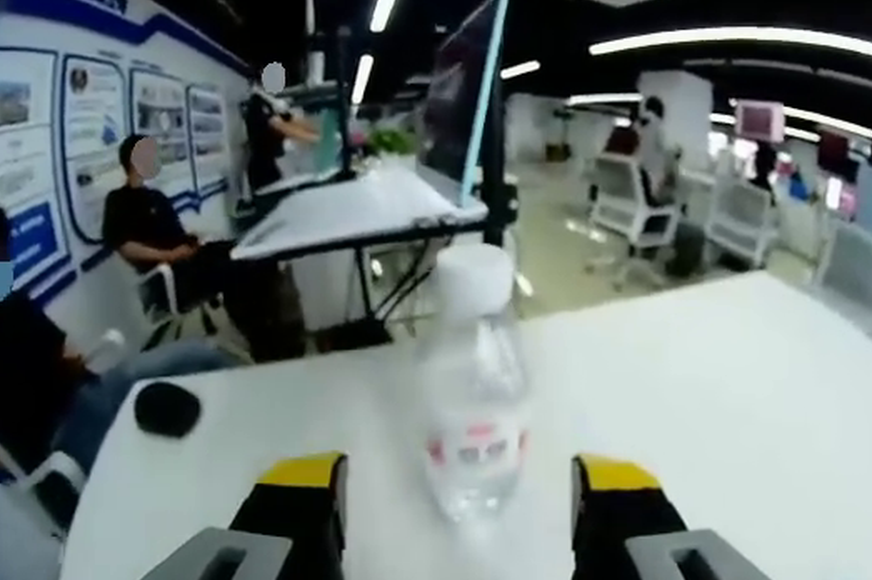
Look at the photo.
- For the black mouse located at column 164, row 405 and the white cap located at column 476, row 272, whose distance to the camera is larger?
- the black mouse
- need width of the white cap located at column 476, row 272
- 3.0 cm
